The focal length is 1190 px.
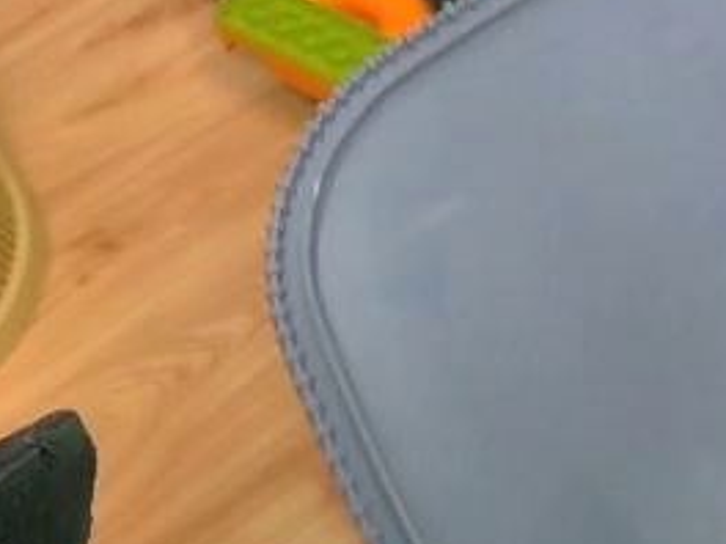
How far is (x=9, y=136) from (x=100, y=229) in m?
0.082

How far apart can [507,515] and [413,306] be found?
0.041m

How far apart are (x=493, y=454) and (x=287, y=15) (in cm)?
39.5

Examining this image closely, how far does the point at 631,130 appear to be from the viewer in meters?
0.222

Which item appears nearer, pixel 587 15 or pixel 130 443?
pixel 587 15

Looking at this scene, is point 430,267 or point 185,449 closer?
point 430,267

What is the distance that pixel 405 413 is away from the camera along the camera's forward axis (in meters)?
0.207

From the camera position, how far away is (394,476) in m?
0.203

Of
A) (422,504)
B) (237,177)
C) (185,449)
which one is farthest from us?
(237,177)

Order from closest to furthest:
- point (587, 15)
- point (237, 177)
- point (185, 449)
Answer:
1. point (587, 15)
2. point (185, 449)
3. point (237, 177)

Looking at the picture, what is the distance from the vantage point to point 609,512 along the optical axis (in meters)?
0.200

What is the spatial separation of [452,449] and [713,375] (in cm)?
4.8

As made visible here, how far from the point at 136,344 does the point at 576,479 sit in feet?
1.277

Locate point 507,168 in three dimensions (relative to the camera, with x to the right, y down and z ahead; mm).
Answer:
(27, -19, 221)

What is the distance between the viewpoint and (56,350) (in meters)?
0.572

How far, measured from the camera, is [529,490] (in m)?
0.202

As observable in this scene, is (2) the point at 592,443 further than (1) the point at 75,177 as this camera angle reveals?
No

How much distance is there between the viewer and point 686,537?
0.648 ft

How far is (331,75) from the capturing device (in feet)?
1.803

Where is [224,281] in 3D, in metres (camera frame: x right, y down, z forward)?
(-0.065, 0.005, 0.570)

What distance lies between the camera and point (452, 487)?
20.2 centimetres

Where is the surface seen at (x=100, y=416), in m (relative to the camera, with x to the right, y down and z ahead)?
(-0.119, 0.066, 0.553)

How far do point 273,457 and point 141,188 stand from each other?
0.160m
